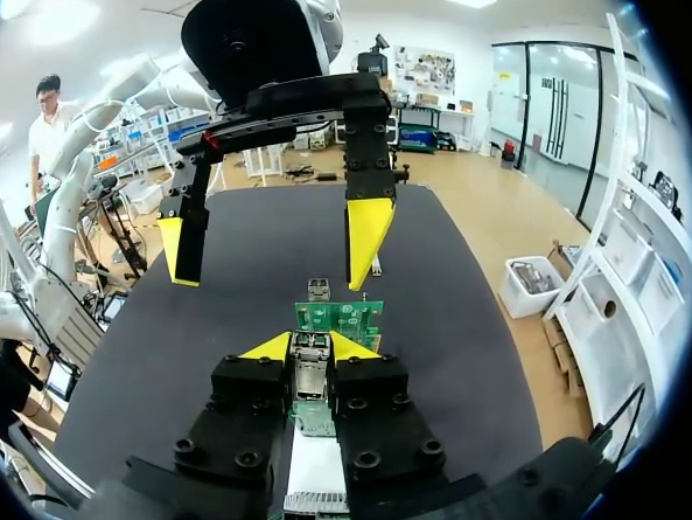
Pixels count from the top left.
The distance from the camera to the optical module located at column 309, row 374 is 10.2cm.
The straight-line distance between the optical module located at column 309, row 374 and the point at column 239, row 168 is 338.0cm.
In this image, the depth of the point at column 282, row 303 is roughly 36.2cm.
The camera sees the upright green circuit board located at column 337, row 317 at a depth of 18.8cm.
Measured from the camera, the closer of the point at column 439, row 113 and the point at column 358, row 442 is the point at column 358, row 442.
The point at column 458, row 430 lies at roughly 20.7cm from the camera.
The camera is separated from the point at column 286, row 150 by 336.0cm.
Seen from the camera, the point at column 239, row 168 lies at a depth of 291.3cm.
